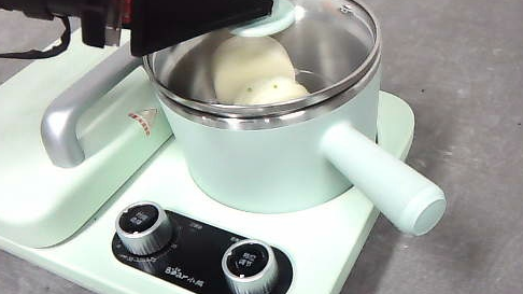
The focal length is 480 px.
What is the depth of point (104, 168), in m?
0.356
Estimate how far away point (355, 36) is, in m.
0.348
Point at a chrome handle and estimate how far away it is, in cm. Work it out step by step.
Pixel: (61, 144)
Endpoints: (50, 159), (113, 52)
Span in the image = sqrt((113 - 50)**2 + (159 - 52)**2) = 124 px
Physical span ~ 9.4 cm
Depth = focal length * physical span / span in the image = 480 * 9.4 / 124 = 36.4 cm
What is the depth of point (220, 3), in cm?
28.7
